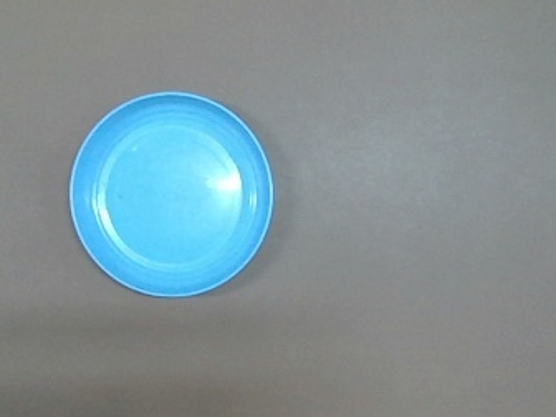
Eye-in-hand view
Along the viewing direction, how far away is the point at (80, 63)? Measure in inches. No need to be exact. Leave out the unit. 25
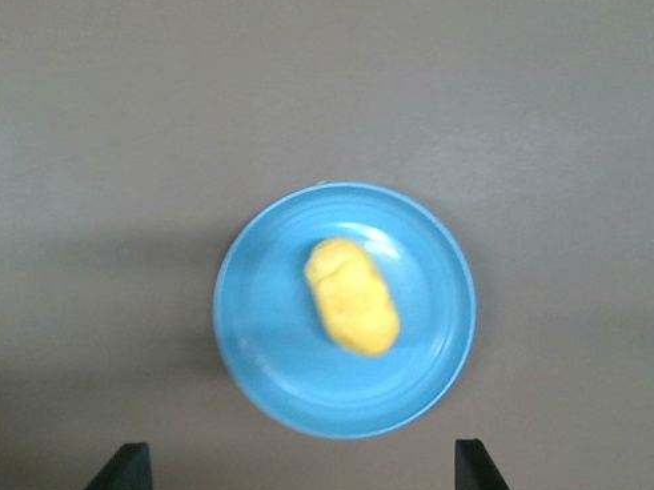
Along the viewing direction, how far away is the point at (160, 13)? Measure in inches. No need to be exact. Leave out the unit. 16
